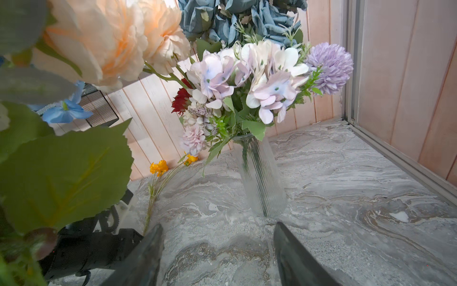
Operator: If the frame were rotated by two half-turns, where would the vase at [264, 189] sit relative to the red bloom at [181, 101], left or right?
Options: left | right
Robot: right
Operator: Should someone push the red bloom at [181, 101] leftward, as the camera sees it, to bring it within the gripper's reach?
Options: yes | no
Robot: no
